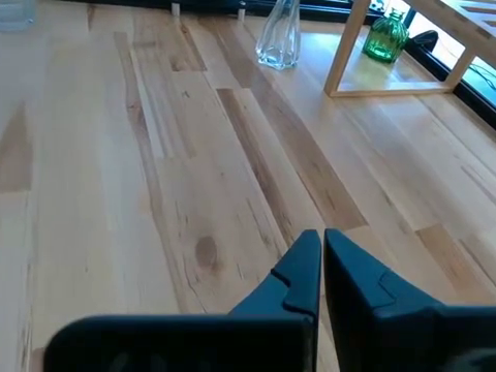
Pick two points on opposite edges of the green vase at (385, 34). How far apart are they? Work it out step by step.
Real size ≈ 6.3 cm
Opposite edges: (371, 29), (405, 42)
Apparent size = sqrt((405 - 371)^2 + (42 - 29)^2) = 36 px
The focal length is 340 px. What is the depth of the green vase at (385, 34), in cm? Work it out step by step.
Depth = focal length * real size / apparent size = 340 * 6.3 / 36 = 59.5 cm
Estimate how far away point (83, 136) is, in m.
0.31
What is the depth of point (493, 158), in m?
0.46
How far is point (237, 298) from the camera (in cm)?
24.2
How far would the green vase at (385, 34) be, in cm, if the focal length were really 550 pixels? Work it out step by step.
Depth = focal length * real size / apparent size = 550 * 6.3 / 36 = 96.2 cm
